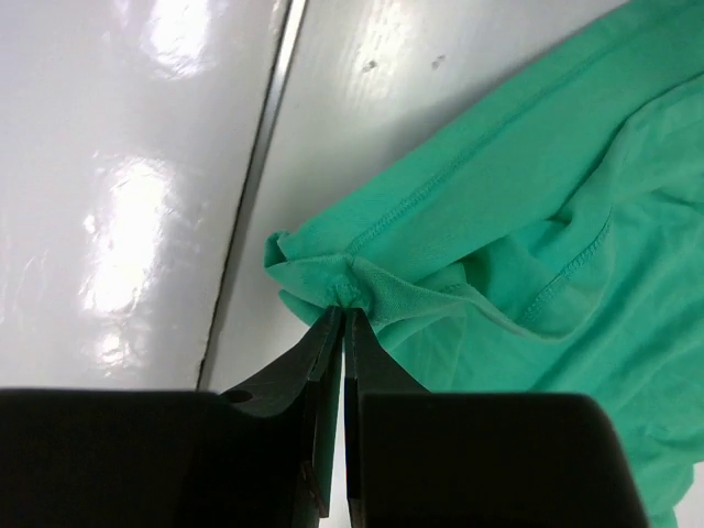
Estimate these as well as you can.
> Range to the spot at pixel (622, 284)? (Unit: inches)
12.8 in
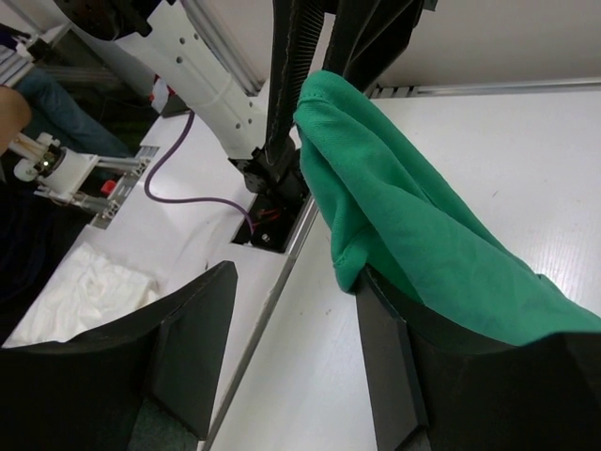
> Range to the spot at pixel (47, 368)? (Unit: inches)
1.8 in
